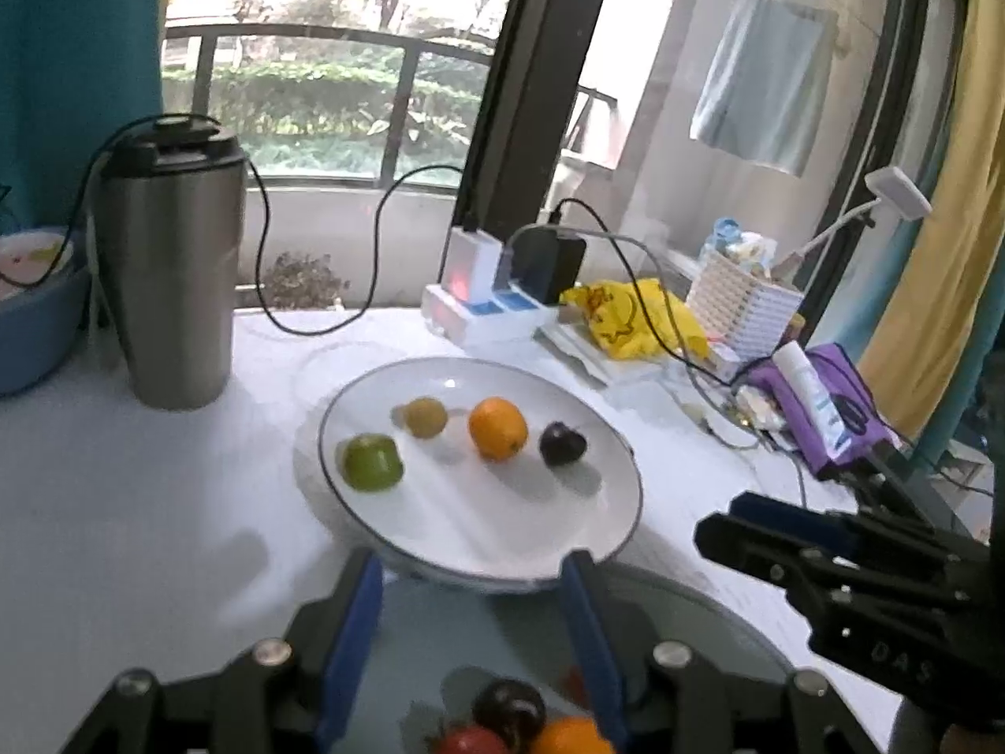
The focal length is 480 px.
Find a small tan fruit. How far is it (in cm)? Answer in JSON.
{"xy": [427, 416], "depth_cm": 28.0}
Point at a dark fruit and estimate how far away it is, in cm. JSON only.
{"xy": [509, 708], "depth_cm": 15.7}
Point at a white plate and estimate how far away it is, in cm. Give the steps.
Location: (596, 517)
Opposite edges: (315, 438), (641, 510)
Size in pixels = √((641 − 315)² + (510 − 438)²) = 334 px
Actual size ≈ 17.3 cm
Depth = focal length × actual size ÷ size in pixels = 480 × 17.3 ÷ 334 = 24.9 cm
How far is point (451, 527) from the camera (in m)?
0.242
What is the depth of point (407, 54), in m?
0.381
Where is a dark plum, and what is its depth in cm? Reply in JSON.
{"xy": [563, 444], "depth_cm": 28.2}
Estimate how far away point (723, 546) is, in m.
0.157
